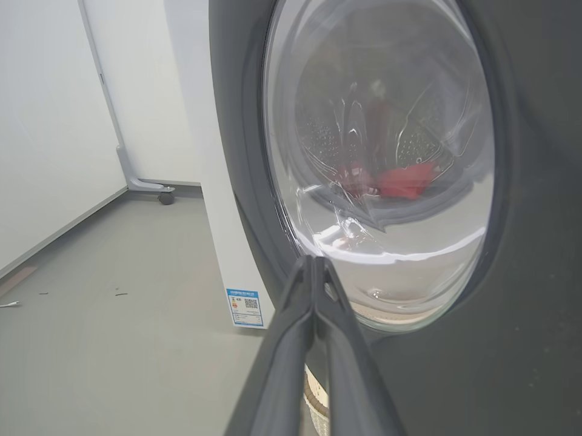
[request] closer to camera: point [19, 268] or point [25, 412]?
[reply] point [25, 412]
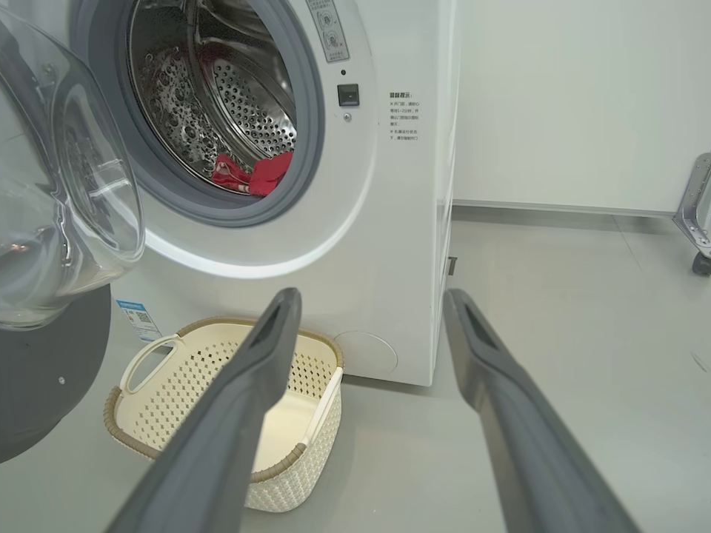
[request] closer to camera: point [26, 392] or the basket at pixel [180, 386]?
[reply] point [26, 392]
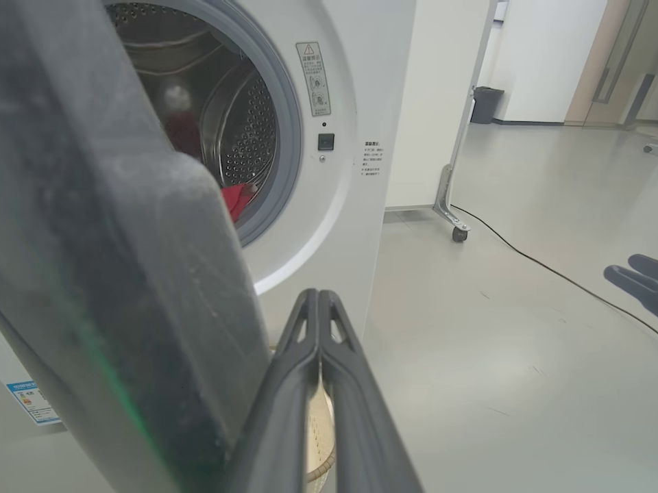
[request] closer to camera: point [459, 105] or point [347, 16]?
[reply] point [347, 16]
